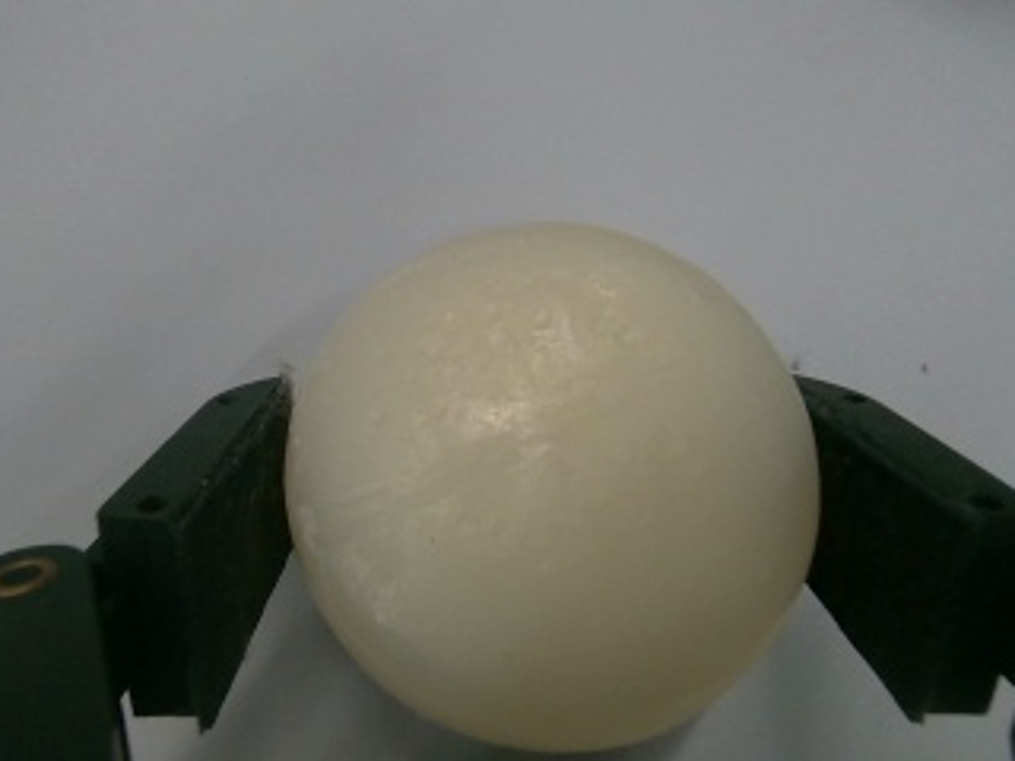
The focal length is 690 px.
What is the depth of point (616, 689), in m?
0.07
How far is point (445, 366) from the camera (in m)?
0.07
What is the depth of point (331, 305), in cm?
12.6
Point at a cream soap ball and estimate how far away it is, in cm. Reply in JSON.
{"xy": [556, 483], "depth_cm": 6.8}
